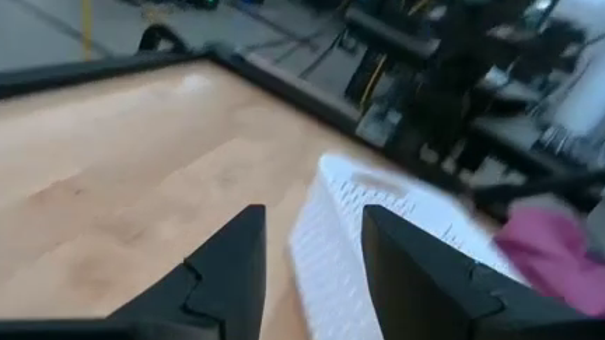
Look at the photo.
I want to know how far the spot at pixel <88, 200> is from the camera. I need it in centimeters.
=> Somewhere near 33.2 centimeters.
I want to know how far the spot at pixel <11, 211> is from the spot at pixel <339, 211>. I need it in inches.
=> About 8.6 inches.
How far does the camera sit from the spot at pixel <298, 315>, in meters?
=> Close to 0.334 meters.
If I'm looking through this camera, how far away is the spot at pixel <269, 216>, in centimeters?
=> Depth: 42.9 centimeters.
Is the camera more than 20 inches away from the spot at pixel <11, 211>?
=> no
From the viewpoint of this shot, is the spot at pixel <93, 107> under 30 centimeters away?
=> no
